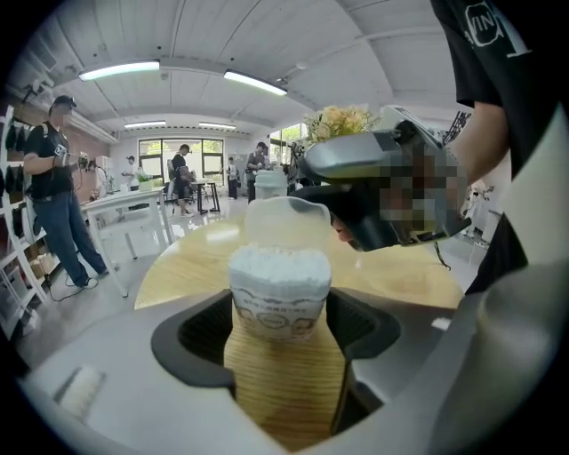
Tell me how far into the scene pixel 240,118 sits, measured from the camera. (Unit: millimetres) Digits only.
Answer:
3536
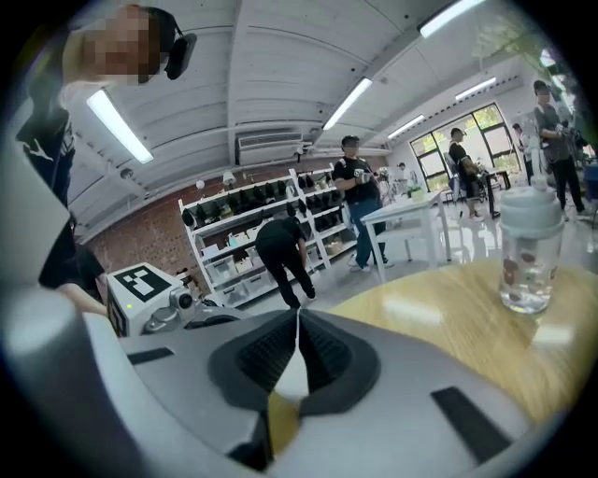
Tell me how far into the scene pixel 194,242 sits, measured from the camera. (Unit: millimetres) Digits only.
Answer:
1933
